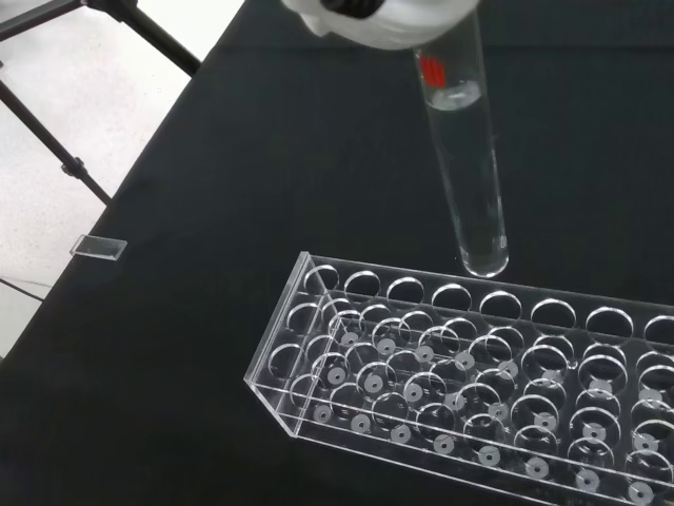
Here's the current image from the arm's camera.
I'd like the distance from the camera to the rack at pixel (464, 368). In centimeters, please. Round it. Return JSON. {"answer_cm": 36}
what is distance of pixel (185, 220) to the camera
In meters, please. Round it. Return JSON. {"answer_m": 0.51}
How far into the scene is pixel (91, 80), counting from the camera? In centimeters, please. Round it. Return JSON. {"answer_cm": 233}
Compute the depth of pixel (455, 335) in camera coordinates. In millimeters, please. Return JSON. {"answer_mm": 371}
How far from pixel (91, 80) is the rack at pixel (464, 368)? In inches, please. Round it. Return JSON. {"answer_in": 91}
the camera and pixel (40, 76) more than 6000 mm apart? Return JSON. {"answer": false}
